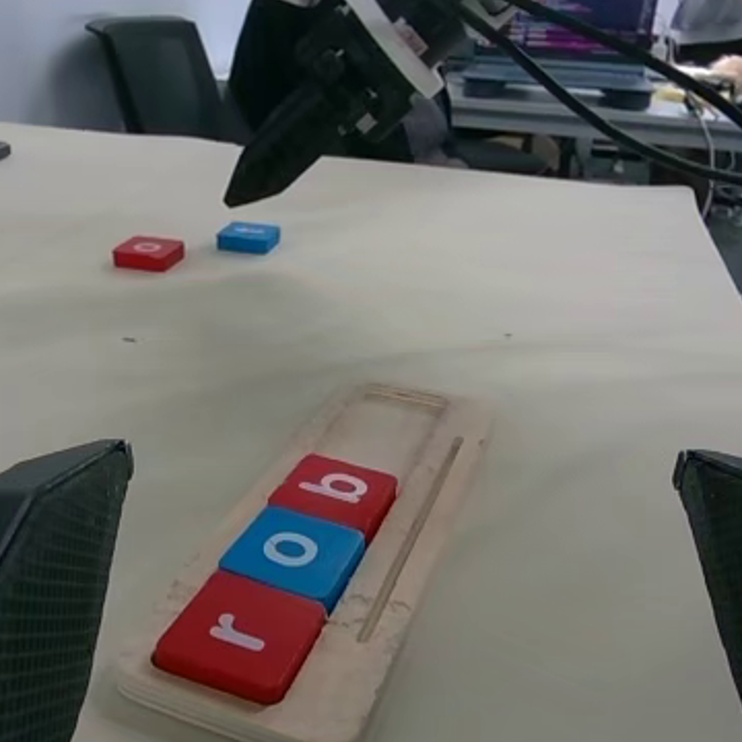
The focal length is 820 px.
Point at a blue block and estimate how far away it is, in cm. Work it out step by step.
Location: (299, 553)
Edges: (243, 532), (350, 574)
Size in the image = √((350 − 243)² + (574 − 532)²) = 115 px
Physical size ≈ 3.6 cm
Depth = focal length × physical size ÷ size in the image = 820 × 3.6 ÷ 115 = 25.7 cm
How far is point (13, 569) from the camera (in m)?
0.068
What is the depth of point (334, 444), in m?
0.321
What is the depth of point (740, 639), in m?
0.087
